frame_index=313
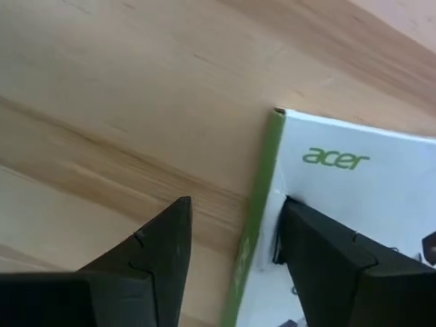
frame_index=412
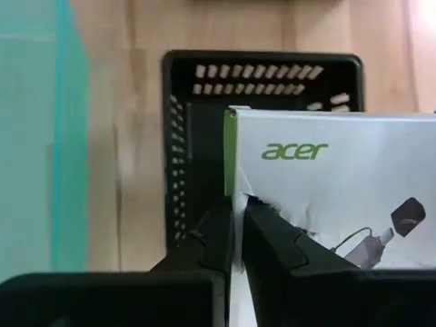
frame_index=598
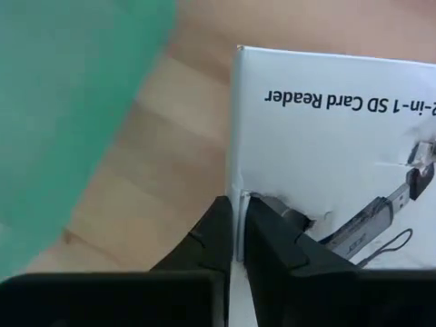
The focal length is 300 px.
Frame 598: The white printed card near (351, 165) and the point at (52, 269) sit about 17.9 centimeters from each other.
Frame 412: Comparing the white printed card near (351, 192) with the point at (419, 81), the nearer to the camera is the white printed card near (351, 192).
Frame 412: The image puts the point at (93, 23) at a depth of 19.9 centimeters.
